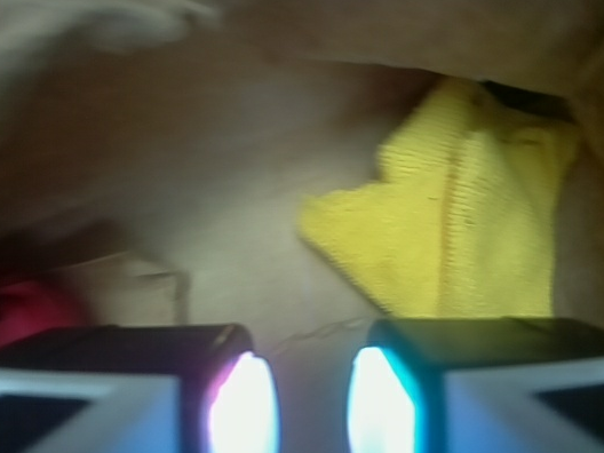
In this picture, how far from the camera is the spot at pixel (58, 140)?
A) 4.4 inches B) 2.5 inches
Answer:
A
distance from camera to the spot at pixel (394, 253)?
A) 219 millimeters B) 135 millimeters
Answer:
B
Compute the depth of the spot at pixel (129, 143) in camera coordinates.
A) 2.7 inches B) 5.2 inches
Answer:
B
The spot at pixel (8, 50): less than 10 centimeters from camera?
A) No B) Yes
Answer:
B
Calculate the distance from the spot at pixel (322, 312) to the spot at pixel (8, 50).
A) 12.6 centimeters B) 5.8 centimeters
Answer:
A
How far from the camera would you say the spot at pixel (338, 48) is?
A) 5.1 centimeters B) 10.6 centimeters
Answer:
B
